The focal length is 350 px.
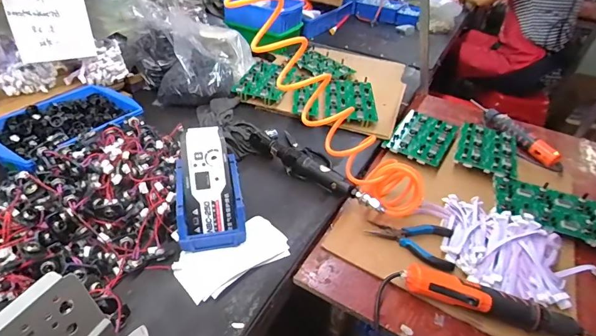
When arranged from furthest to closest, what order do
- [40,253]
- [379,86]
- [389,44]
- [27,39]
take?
1. [389,44]
2. [379,86]
3. [27,39]
4. [40,253]

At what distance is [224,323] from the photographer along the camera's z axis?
1.527 feet

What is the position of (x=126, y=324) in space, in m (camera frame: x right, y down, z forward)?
(-0.221, 0.200, 0.447)

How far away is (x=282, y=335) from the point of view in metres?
1.129

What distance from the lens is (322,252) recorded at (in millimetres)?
606

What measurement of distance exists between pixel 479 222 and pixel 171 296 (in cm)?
55.3

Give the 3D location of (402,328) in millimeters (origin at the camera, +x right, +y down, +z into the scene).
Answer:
(152, 235, 518)

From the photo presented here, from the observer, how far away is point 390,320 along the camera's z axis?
523 mm

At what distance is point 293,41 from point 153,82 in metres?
0.499

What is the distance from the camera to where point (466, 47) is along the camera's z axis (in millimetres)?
2171

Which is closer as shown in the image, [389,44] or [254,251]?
[254,251]

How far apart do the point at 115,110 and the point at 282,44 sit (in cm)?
40.8

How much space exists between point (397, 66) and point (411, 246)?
0.843m

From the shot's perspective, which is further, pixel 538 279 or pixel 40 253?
pixel 538 279

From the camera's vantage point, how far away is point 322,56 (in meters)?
1.144

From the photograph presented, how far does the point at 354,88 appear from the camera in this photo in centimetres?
98.3

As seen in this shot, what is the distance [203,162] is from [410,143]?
523 millimetres

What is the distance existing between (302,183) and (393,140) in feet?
0.950

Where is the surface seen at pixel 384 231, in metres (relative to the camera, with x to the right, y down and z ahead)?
(0.156, 0.114, 0.637)

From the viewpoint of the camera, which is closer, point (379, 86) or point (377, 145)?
point (377, 145)

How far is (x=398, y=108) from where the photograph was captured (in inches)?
38.68

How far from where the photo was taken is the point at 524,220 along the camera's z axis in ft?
2.166

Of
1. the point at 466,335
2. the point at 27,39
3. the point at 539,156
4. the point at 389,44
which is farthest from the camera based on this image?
the point at 389,44
